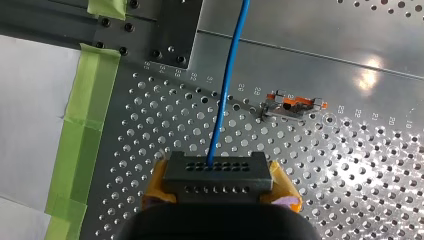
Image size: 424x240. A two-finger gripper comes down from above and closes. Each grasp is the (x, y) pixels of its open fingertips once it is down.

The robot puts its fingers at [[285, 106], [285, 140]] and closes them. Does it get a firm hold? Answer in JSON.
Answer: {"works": false, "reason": "finger_hits_object"}

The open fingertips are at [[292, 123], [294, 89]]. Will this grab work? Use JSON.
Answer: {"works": true}

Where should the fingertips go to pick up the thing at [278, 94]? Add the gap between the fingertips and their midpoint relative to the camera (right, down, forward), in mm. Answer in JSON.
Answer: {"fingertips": [[285, 124], [292, 83]], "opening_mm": 31, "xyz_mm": [57, -18, 226]}

